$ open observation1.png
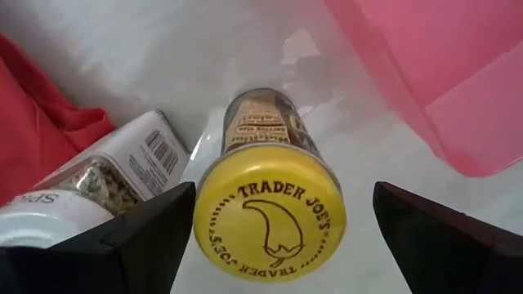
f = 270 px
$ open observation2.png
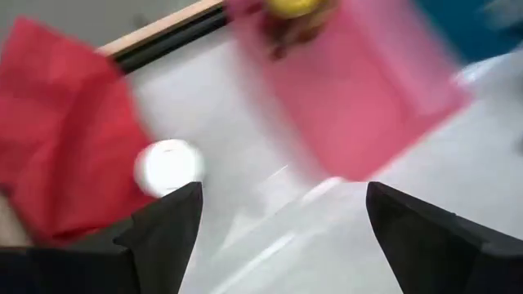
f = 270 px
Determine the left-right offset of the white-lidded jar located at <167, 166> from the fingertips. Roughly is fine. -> left 8 cm
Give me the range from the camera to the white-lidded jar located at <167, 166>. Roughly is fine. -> 20 cm
